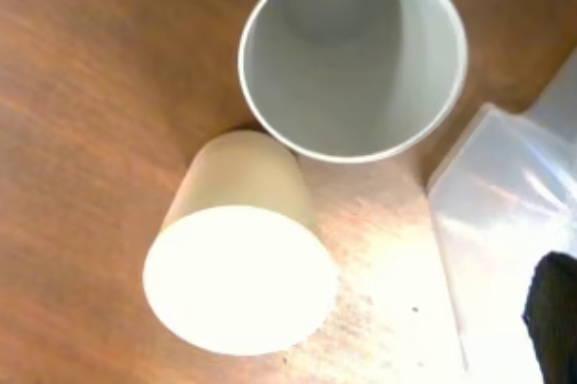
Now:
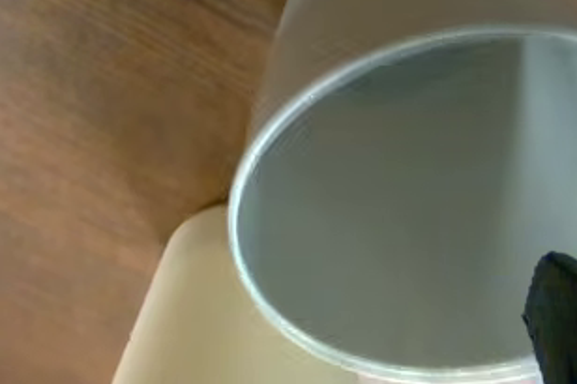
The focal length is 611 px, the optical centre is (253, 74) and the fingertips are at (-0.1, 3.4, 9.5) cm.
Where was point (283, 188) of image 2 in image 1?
[265, 89]
